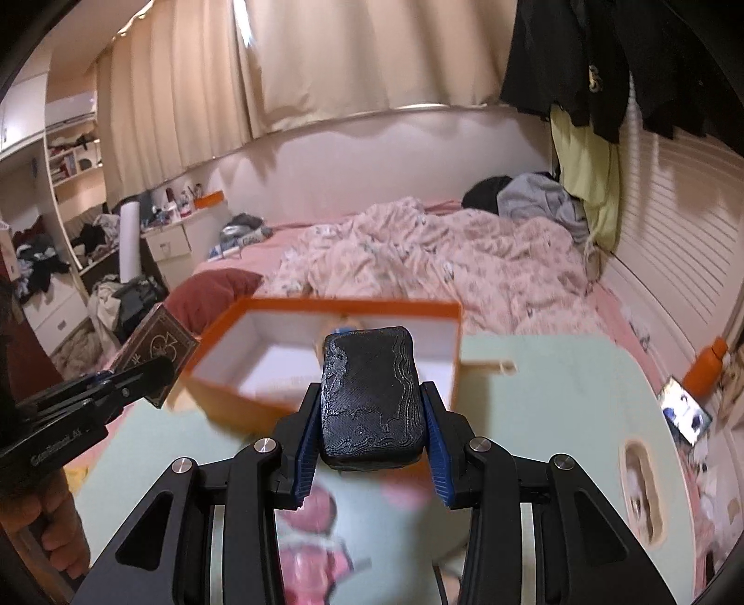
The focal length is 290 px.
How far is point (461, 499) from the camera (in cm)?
6.3
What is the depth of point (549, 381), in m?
0.225
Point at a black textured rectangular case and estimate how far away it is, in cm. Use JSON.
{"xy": [373, 423], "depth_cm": 9.7}
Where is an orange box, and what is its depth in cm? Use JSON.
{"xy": [254, 364], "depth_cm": 31.1}
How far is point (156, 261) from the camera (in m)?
1.372
